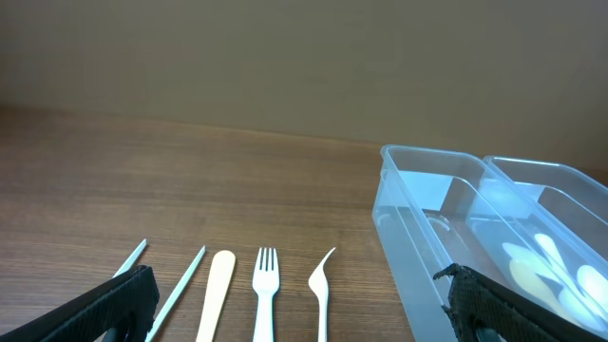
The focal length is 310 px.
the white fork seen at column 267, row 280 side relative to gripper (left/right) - left
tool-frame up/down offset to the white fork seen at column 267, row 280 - 156mm down
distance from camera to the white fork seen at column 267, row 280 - 301mm
